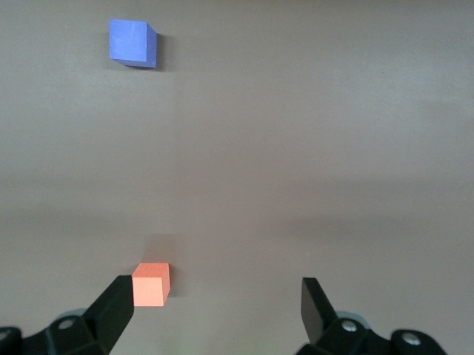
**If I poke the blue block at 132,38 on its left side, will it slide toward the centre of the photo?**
yes

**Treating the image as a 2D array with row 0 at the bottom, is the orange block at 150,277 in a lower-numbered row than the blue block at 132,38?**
yes

